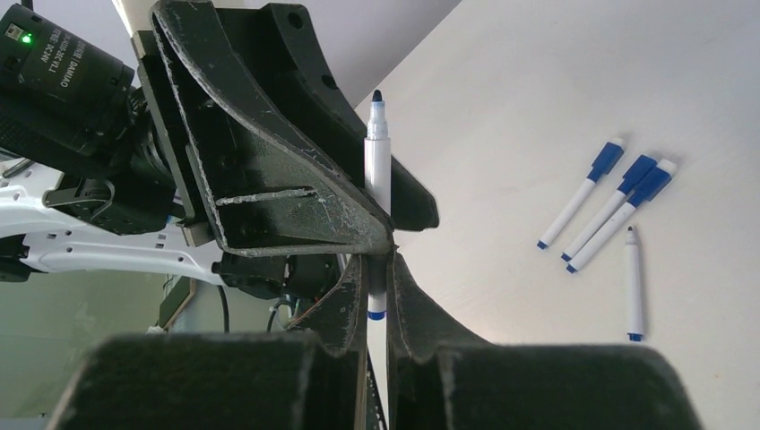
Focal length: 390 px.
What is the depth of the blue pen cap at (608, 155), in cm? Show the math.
Actual span ≈ 4.4 cm
Edges: (592, 180), (620, 140)
Span in the image = √((620 - 592)² + (180 - 140)²) = 49 px
Distance from the camera = focal length · actual span / span in the image = 390 · 4.4 / 49 = 35.0 cm
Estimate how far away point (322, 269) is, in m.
0.507
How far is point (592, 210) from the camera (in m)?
0.329
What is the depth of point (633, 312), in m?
0.281
